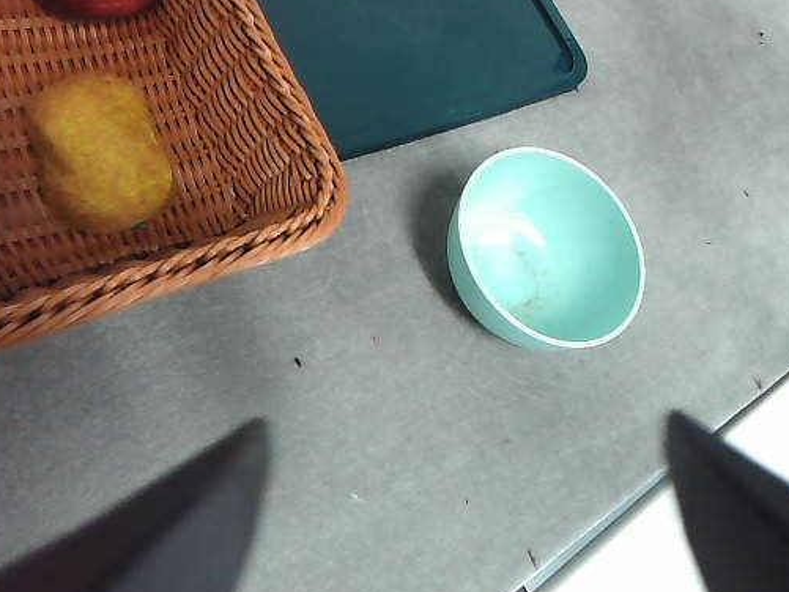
Camera-to-teal bowl at (544,244) range, in meters?
approximately 0.459 m
How far are the gripper fingertips from the brown wicker basket at (260,181), in meters?
approximately 0.271 m
how far is the teal bowl at (544,244) off the gripper centerline, left or right, in meters?
0.047 m right
